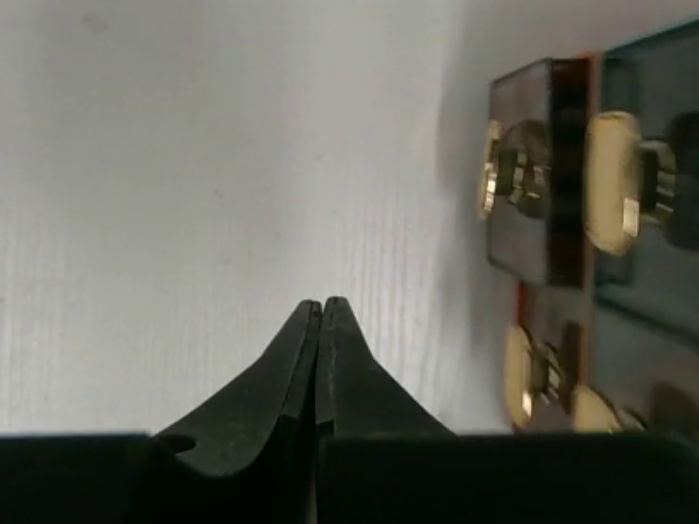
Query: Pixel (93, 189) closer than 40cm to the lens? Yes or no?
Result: Yes.
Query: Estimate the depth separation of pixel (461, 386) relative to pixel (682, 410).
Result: Approx. 13.7cm.
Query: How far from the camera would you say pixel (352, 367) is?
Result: Approx. 10.3cm.
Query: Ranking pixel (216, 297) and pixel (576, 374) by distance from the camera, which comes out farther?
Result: Pixel (216, 297).
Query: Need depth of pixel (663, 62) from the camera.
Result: Approx. 17.9cm.
